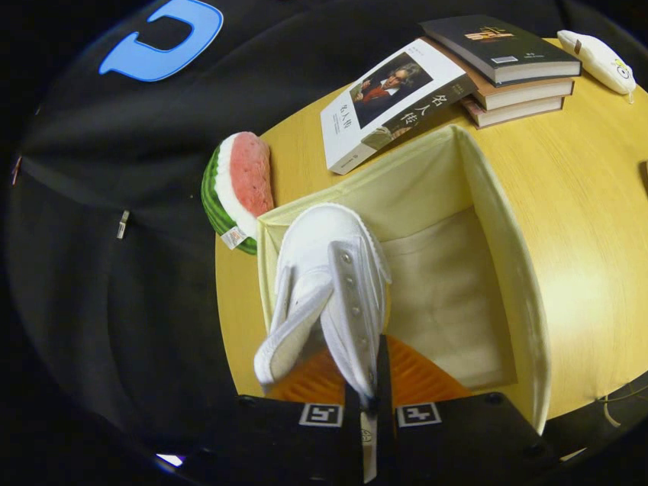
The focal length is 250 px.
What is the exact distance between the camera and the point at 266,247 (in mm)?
238

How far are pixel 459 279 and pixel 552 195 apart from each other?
181 mm

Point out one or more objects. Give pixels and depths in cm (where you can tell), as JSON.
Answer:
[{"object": "open cream fabric storage box", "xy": [508, 262]}, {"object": "white canvas shoe", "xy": [323, 285]}, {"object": "open-faced book", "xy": [395, 101], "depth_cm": 28.0}, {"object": "wooden table", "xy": [601, 262]}, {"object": "white toy", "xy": [597, 59]}, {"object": "watermelon-slice toy", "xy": [238, 185], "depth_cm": 42.2}]

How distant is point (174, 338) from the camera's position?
2.388 feet

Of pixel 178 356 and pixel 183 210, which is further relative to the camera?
pixel 183 210

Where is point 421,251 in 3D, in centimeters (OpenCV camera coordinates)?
(12.5, 1.3, 30.6)

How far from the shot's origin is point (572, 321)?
0.167 m

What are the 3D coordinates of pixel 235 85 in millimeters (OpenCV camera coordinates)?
(-259, -464, 501)

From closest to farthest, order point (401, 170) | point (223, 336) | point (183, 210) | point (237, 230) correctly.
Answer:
1. point (401, 170)
2. point (237, 230)
3. point (223, 336)
4. point (183, 210)

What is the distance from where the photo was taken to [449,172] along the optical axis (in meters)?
0.187

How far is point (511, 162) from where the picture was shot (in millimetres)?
253

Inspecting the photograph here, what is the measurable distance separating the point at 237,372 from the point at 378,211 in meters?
0.541

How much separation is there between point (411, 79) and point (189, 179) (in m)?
0.783

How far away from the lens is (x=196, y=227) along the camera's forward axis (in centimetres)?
92.9

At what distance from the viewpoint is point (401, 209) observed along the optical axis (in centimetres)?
24.1

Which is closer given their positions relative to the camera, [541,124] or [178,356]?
[541,124]

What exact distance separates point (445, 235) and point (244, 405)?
296 mm

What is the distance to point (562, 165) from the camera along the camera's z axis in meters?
0.204
